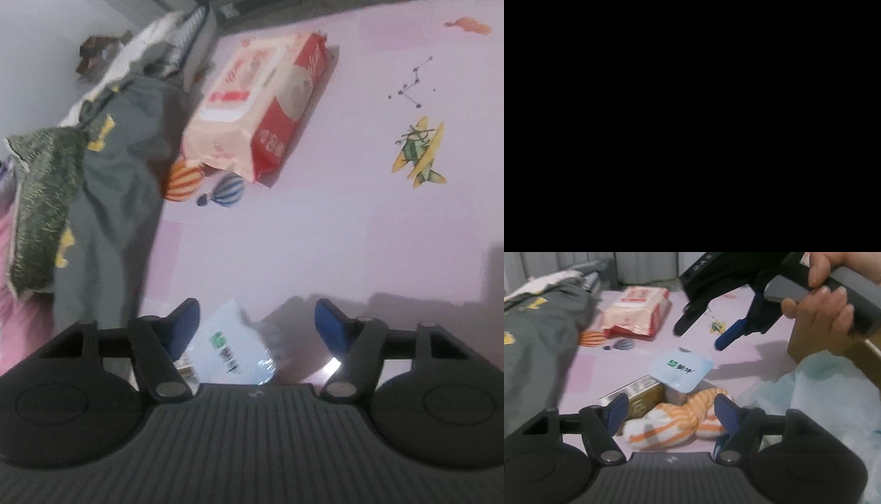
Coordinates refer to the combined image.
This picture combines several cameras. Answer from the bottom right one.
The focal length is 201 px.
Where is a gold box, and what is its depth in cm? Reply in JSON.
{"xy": [640, 396], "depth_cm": 20.8}
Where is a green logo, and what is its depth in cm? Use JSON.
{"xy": [672, 363], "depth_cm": 24.0}
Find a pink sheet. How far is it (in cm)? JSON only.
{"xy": [736, 354], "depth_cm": 34.6}
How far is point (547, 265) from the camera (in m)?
2.003
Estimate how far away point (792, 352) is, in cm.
32.3
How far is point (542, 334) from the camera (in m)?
0.299
